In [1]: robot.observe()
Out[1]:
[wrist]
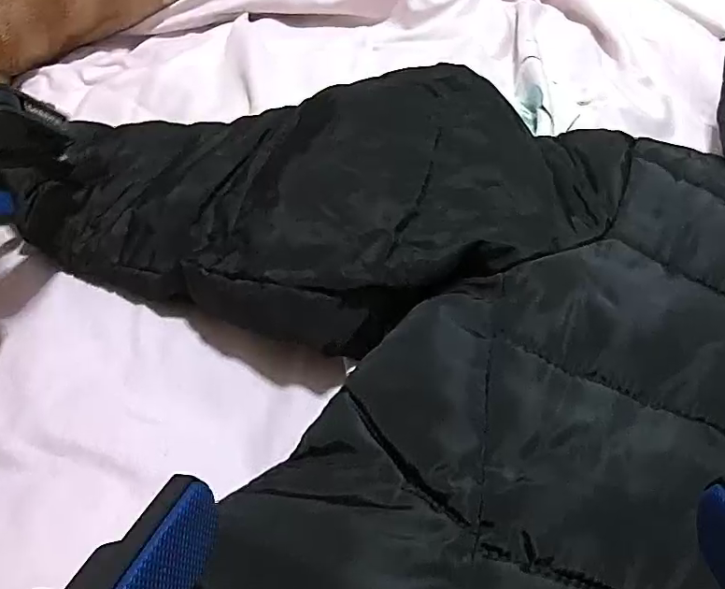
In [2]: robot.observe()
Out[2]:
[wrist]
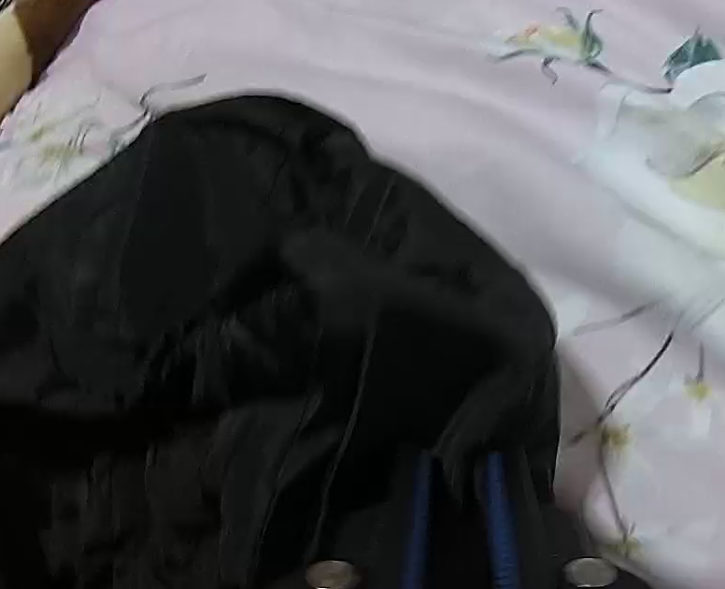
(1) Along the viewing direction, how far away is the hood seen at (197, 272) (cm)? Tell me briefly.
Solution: Approximately 24.9 cm.
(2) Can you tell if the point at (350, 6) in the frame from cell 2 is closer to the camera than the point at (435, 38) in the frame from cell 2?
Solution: No.
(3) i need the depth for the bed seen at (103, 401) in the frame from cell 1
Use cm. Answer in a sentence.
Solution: It's roughly 24.7 cm from the lens.
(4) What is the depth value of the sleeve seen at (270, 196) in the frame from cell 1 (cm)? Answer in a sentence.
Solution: It's roughly 27.6 cm from the lens.
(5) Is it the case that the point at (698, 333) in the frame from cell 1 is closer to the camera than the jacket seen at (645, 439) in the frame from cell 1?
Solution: No.
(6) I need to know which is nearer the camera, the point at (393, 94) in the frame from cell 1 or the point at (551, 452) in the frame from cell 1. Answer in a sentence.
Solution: The nearer one is the point at (551, 452) in the frame from cell 1.
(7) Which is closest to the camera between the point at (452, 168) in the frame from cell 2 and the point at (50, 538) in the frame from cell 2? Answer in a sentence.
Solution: I'd say the point at (50, 538) in the frame from cell 2.
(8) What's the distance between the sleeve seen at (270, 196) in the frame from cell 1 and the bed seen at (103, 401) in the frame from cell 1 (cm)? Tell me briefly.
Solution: Estimated: 12.6 cm.
